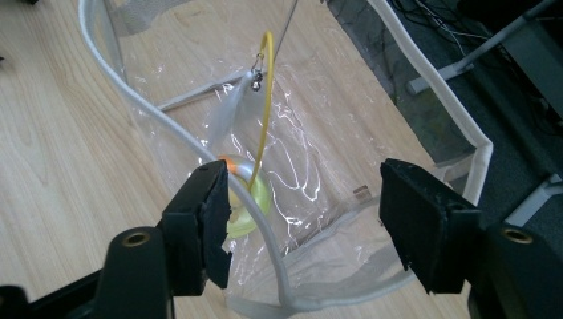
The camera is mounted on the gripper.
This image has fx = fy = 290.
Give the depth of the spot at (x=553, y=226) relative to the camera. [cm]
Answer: 142.7cm.
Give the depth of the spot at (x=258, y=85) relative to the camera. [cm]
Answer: 40.6cm.
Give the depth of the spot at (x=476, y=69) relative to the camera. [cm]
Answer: 166.1cm.
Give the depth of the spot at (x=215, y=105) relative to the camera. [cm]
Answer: 38.3cm.
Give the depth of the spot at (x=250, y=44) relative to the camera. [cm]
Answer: 43.2cm.
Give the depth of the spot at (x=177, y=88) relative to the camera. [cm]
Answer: 37.6cm.
